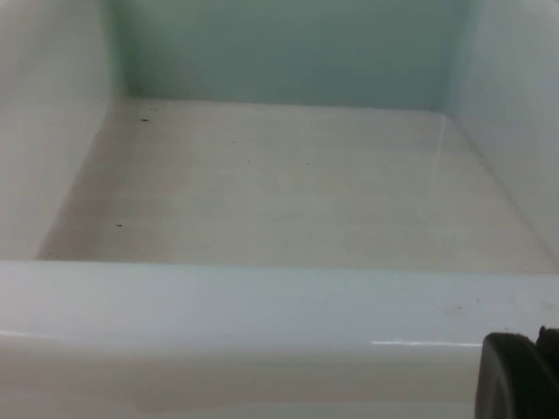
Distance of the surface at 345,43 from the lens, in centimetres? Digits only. 57.5
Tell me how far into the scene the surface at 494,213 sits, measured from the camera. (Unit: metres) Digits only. 0.451
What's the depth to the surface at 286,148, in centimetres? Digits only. 52.0
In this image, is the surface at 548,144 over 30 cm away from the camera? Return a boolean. True
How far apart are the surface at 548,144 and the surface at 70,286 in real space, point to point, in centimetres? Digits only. 35.9
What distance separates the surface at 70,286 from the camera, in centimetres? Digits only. 15.3
